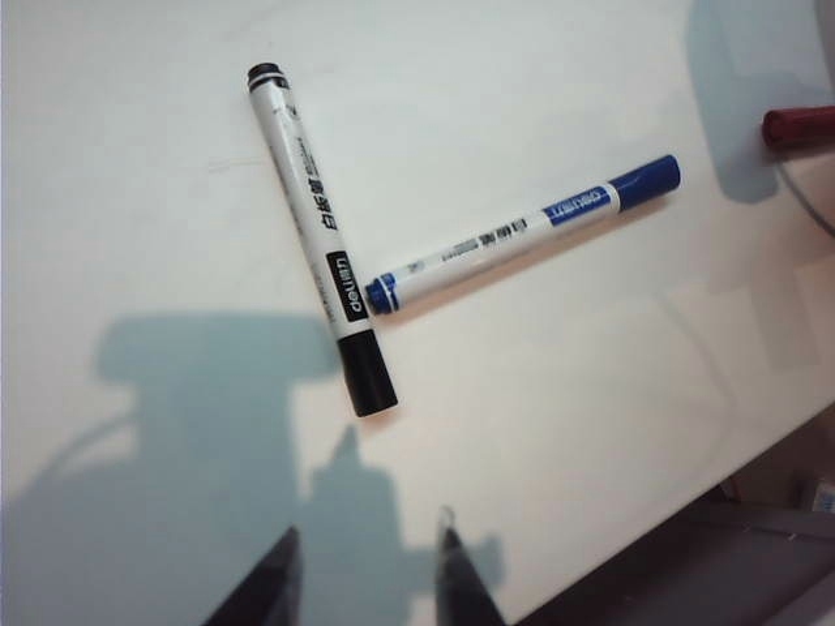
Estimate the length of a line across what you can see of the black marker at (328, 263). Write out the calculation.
True span: about 14.3 cm
Edge pixels: (262, 64), (378, 409)
Span in pixels = sqrt((378 - 262)^2 + (409 - 64)^2) = 364 px
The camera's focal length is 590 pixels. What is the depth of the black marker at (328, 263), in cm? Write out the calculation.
Depth = focal length * true span / span in pixels = 590 * 14.3 / 364 = 23.2 cm
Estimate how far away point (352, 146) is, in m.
0.250
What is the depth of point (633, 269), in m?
0.260
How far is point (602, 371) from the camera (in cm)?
25.1
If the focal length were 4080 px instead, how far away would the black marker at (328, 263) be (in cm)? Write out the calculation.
Depth = focal length * true span / span in pixels = 4080 * 14.3 / 364 = 160.3 cm
